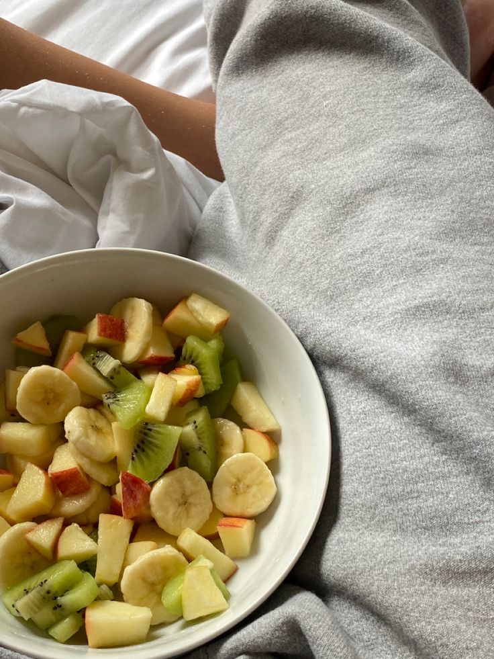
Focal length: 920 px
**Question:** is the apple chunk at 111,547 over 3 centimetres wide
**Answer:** nope

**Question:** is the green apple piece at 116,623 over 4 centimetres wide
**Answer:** nope

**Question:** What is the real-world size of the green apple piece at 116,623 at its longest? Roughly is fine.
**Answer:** about 3 centimetres

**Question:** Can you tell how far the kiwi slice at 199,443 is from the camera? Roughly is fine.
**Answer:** about 44 centimetres

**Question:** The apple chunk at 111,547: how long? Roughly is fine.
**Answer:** about 3 centimetres

